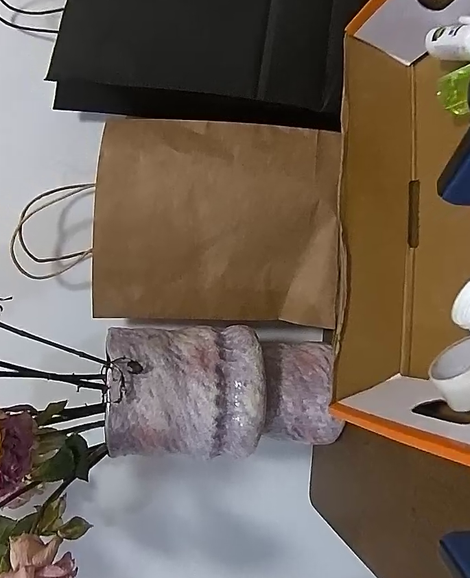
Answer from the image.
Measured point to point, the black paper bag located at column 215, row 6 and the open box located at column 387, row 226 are 28 centimeters apart.
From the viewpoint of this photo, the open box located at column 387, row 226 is 40 centimeters away.
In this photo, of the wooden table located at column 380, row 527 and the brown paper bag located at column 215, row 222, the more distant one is the brown paper bag.
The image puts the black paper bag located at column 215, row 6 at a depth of 45 centimeters.
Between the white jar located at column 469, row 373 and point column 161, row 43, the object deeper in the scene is point column 161, row 43.
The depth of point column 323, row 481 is 55 centimeters.
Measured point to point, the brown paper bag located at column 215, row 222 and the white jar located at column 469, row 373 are 31 centimeters apart.
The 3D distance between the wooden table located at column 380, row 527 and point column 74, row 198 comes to 46 centimeters.
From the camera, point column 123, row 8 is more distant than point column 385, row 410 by 12 centimeters.
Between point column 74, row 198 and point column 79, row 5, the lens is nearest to point column 79, row 5.
